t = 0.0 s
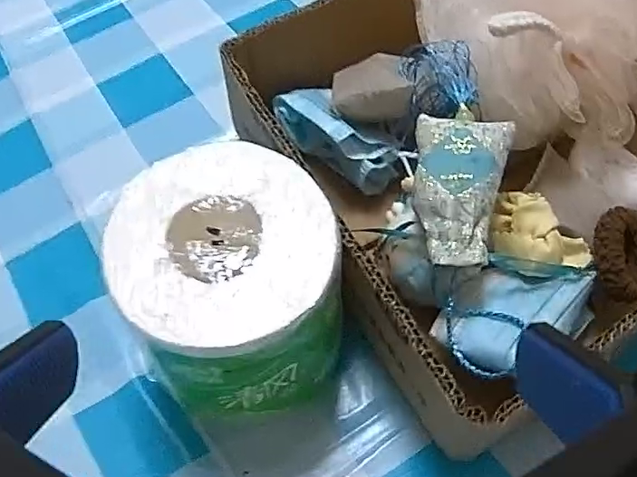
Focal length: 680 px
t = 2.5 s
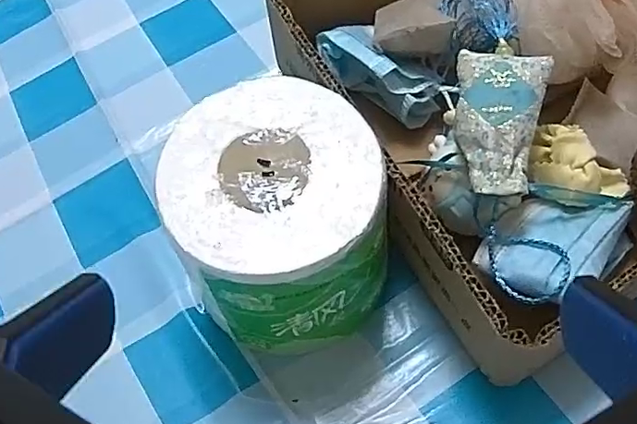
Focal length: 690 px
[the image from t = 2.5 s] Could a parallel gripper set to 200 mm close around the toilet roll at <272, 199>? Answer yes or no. yes
